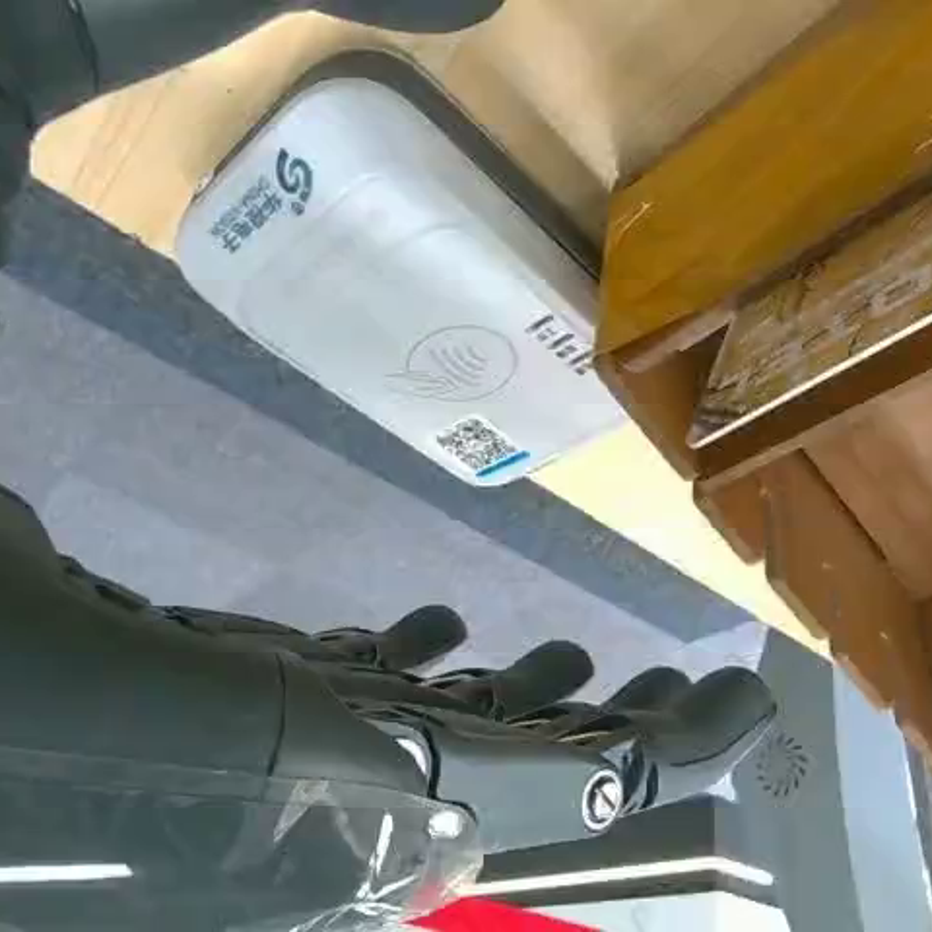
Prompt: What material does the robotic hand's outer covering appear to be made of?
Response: It appears to be made of black plastic or rubber.

Prompt: quick check: the white rounded box seen at (399, 292) or the object seen at (884, 282) closer to cam?
Response: the object seen at (884, 282)

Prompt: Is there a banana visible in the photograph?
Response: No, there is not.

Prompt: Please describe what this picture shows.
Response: A black robotic hand is seen near a white rounded device bearing a contactless symbol and a QR code, with a brown and amber slatted object to the right.

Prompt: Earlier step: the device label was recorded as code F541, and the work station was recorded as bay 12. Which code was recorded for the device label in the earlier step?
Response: Code F541.

Prompt: Whats the length of the white rounded box seen at (399, 292)
In mm, please.
Response: 120 mm

